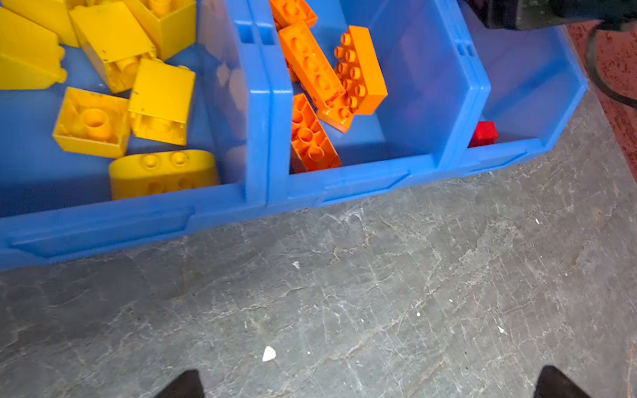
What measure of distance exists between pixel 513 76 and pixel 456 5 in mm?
146

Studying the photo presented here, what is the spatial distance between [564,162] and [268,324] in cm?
43.1

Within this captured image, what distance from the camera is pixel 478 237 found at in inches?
12.98

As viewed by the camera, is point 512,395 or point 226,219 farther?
point 512,395

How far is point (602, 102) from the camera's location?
0.552 meters

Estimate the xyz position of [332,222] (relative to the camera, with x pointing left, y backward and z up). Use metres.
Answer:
(-0.013, -0.283, -0.018)

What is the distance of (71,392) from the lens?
0.204 metres

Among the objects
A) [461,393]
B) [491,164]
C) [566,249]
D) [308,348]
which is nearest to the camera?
[308,348]

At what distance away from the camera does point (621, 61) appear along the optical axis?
517 mm

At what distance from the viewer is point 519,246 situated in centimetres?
34.5

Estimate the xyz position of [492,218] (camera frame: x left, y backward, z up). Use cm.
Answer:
(-19.0, -34.4, -2.0)

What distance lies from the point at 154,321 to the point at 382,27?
0.912 ft

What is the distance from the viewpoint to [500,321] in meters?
0.306

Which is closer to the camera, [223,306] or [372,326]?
[223,306]

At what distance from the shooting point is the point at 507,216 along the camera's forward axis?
1.157 feet

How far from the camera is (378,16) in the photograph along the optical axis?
0.996ft

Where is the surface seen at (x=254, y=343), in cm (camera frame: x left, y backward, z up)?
(4.1, -23.8, -9.0)

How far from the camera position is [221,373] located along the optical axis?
8.94 inches

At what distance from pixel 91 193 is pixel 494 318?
13.18 inches

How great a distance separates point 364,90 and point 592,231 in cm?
36.2

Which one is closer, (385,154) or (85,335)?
(85,335)

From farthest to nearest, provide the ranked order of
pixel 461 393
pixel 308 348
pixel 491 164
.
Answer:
pixel 491 164
pixel 461 393
pixel 308 348

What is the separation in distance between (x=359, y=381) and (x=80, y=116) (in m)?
0.245
